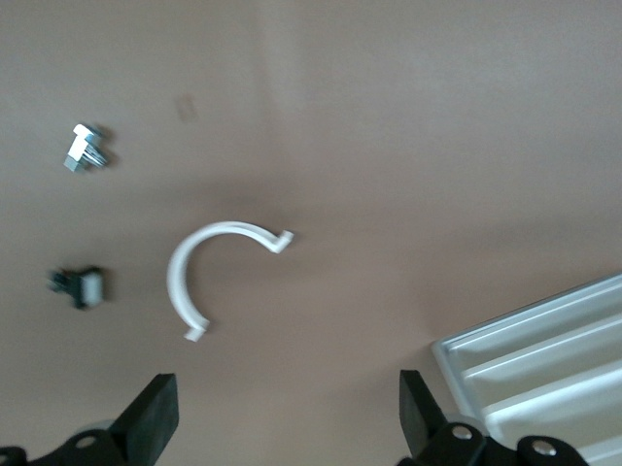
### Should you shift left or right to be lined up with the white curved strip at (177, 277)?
Left.

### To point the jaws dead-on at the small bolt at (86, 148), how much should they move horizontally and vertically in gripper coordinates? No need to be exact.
Left by 26 centimeters / up by 14 centimeters.

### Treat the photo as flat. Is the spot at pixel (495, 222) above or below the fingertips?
Above.

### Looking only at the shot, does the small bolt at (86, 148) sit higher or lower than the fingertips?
Higher.

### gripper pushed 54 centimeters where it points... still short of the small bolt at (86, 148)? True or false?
False.

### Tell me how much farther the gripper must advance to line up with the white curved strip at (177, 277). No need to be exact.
32 centimeters.

